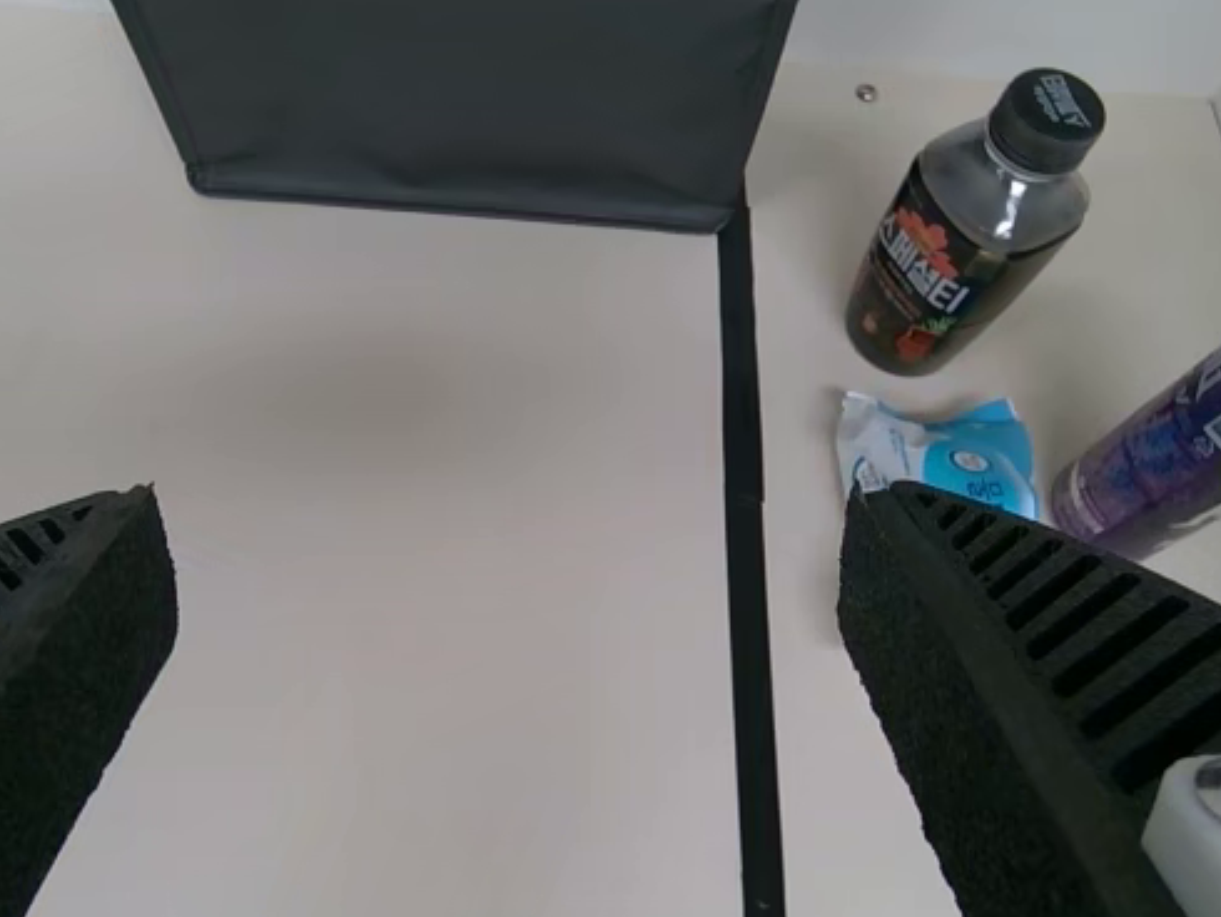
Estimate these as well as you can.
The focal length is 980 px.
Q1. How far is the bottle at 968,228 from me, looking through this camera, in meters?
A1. 0.409 m

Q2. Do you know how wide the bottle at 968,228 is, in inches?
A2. 2.8 in

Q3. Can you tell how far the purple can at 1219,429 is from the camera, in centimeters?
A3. 37.6 cm

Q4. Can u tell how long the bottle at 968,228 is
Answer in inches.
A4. 6.5 in

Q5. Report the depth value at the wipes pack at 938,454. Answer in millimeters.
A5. 430 mm

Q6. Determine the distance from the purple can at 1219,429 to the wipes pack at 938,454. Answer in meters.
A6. 0.106 m

